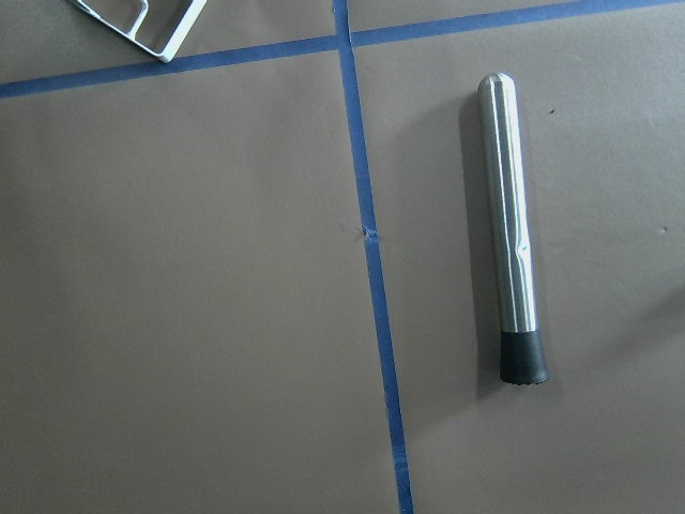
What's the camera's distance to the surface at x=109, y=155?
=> Depth: 34.8 cm.
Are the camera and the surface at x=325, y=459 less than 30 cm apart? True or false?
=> false
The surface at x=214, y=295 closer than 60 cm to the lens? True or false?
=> true
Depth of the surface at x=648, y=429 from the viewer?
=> Roughly 36.1 cm.
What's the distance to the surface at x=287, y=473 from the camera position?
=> Approximately 36.3 cm.
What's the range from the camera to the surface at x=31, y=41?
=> Around 34.2 cm.
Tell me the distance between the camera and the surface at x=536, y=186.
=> Around 34.9 cm.
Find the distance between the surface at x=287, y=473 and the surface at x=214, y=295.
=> Just about 14.1 cm.
